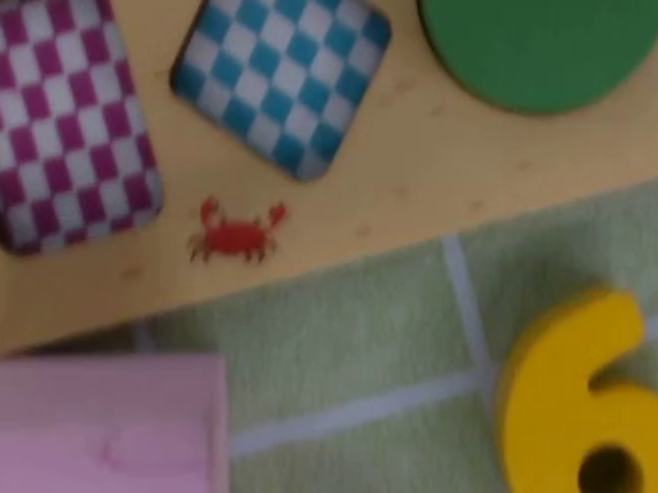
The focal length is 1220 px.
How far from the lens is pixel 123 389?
6.71 inches

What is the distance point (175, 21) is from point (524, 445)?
8.3cm

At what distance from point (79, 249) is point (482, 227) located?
0.206 feet

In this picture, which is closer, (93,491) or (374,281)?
(93,491)

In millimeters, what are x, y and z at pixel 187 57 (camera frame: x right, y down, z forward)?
(-21, -28, 182)

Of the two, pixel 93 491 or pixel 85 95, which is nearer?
pixel 93 491

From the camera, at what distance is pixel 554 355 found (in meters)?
0.185

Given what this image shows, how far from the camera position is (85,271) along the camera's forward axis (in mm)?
181

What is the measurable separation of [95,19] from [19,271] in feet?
0.127

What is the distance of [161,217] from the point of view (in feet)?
0.595

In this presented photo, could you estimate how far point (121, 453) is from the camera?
0.523 feet

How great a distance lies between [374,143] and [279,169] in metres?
0.016

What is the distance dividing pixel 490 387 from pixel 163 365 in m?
0.054

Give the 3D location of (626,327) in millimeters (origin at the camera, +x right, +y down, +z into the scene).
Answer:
(46, 12, 185)

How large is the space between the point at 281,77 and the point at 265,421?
2.20 inches

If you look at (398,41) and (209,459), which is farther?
(398,41)

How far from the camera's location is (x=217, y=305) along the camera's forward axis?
0.199 meters

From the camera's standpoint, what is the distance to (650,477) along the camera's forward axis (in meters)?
0.186

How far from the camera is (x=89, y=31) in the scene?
0.182m

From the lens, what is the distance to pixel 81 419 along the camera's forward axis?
16.1 cm

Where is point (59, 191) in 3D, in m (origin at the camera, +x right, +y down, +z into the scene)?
(-0.040, -0.008, 0.183)
